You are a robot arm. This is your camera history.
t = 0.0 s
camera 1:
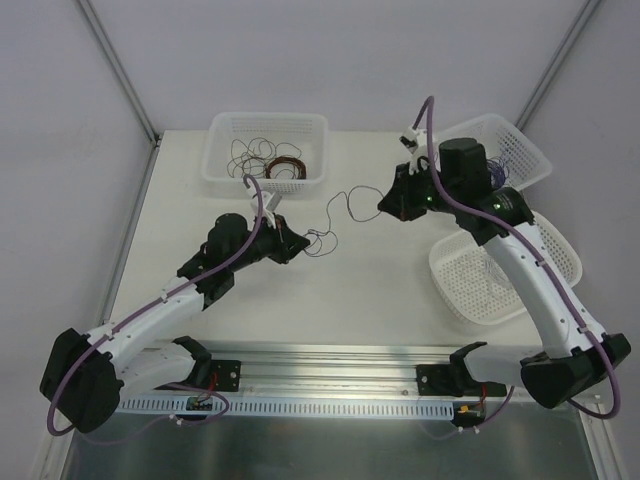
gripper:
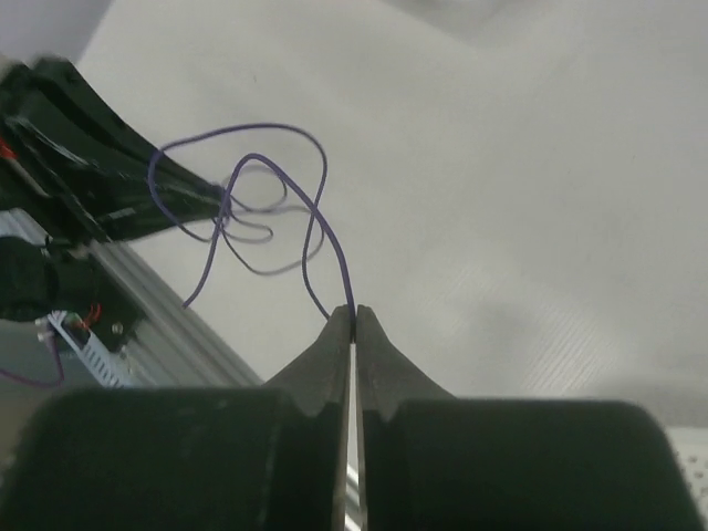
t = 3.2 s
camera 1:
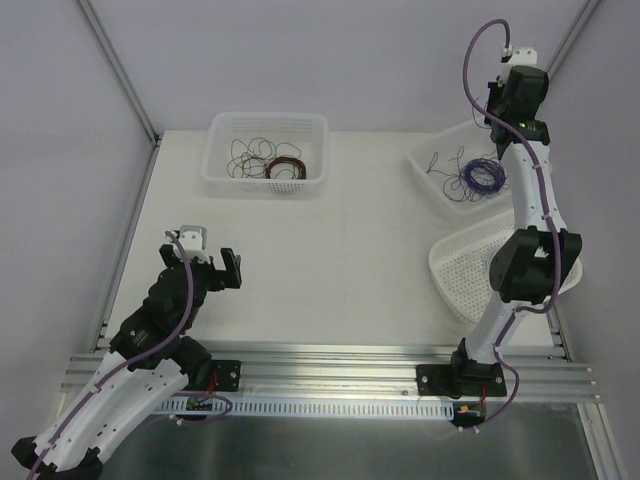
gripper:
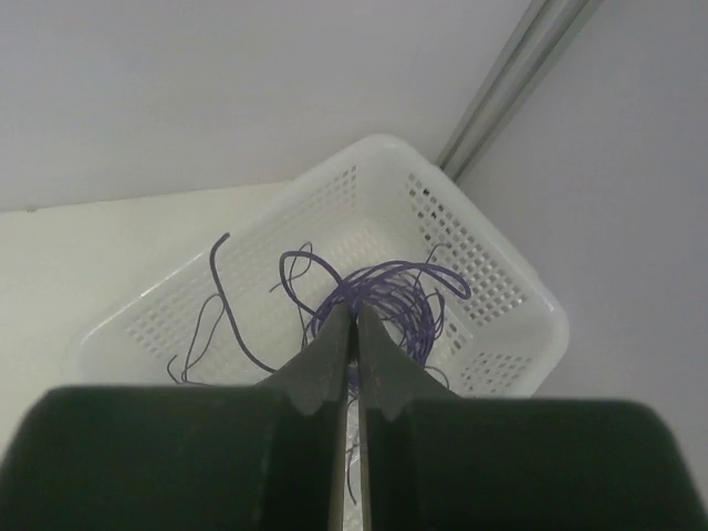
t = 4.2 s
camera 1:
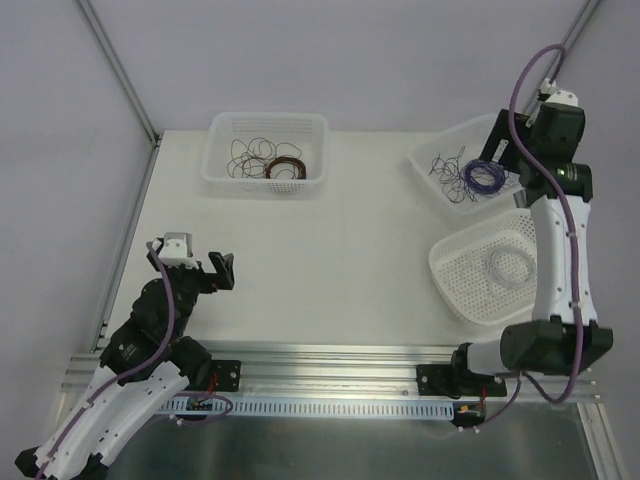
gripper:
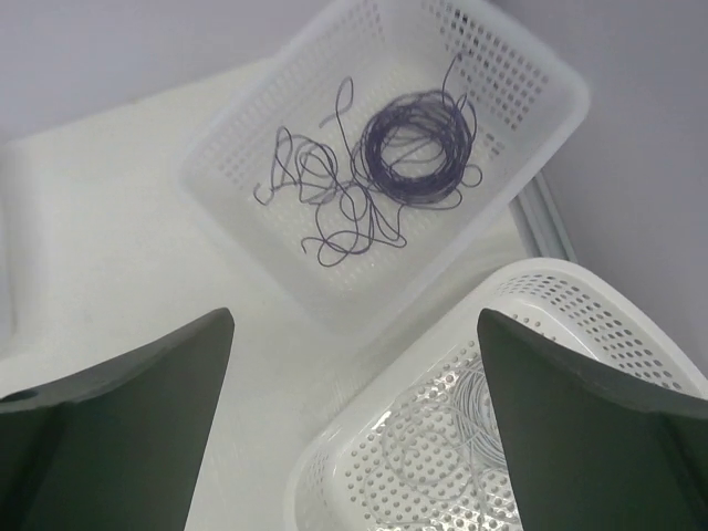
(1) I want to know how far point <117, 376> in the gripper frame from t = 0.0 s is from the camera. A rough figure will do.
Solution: 556 mm
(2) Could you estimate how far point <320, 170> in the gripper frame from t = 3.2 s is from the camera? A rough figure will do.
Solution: 398 mm
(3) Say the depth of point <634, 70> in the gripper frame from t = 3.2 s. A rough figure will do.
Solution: 291 mm
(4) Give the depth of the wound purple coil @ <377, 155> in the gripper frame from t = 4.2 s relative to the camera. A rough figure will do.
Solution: 505 mm
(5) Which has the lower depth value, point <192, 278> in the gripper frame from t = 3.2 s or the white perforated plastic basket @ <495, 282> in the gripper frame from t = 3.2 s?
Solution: point <192, 278> in the gripper frame from t = 3.2 s
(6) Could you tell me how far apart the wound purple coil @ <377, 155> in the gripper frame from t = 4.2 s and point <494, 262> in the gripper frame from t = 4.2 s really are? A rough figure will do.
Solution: 182 mm
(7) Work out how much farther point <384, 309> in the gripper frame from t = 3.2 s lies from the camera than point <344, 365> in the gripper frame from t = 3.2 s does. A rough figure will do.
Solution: 362 mm
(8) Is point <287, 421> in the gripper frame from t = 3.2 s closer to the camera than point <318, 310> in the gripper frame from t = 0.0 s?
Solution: yep
